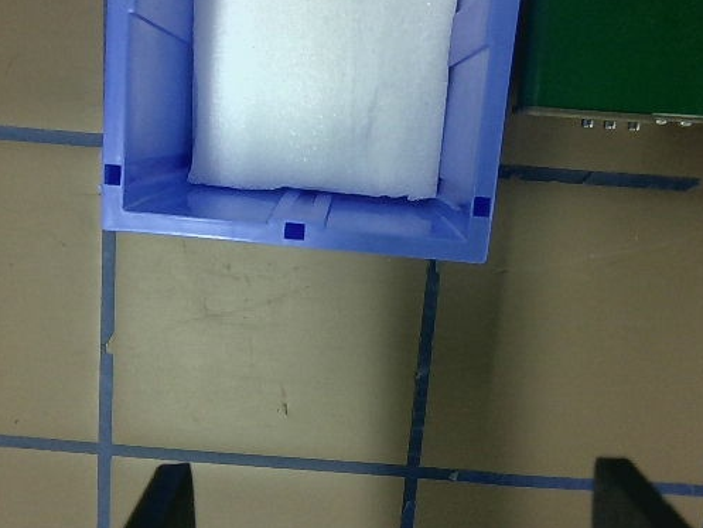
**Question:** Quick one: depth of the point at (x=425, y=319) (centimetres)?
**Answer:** 49.1 cm

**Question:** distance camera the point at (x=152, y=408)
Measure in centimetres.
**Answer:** 50.2 cm

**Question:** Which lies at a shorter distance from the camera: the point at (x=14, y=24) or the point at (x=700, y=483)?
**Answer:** The point at (x=14, y=24)

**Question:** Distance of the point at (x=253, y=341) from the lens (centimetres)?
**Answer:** 49.3 cm

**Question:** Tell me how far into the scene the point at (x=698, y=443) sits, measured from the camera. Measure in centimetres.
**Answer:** 51.7 cm

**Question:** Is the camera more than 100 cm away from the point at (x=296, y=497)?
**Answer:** No

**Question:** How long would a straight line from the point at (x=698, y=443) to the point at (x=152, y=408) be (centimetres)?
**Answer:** 42.2 cm

